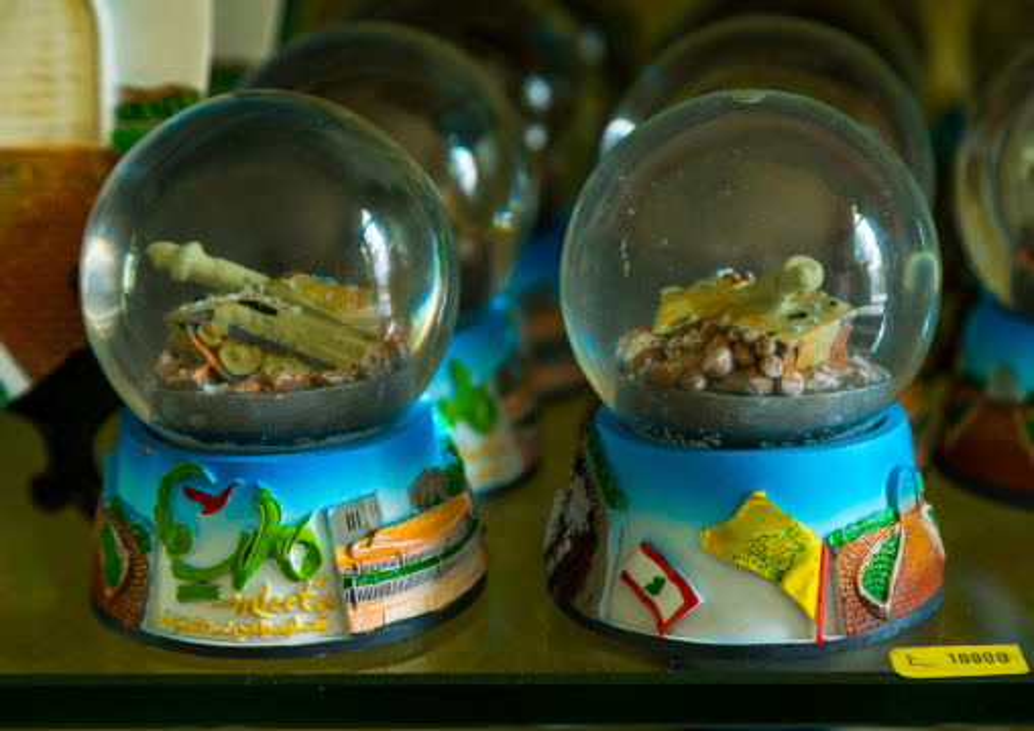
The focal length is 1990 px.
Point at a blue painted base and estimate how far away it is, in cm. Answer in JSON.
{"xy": [283, 544], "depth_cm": 31.3}
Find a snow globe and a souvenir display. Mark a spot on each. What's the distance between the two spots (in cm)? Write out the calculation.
Snow globe: pixel (275, 385), depth: about 31.8 cm
Souvenir display: pixel (750, 385), depth: about 31.1 cm
Gap in the image plane: about 7.5 cm
Depth gap = 31.8 - 31.1 = 0.7 cm
Distance = sqrt(gap in the image plane^2 + depth gap^2) = sqrt(7.5^2 + 0.7^2) = 7.5 cm
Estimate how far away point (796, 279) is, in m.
0.315
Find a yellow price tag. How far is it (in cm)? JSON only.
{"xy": [959, 660], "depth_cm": 31.2}
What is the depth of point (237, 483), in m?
0.314
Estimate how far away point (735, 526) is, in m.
0.310
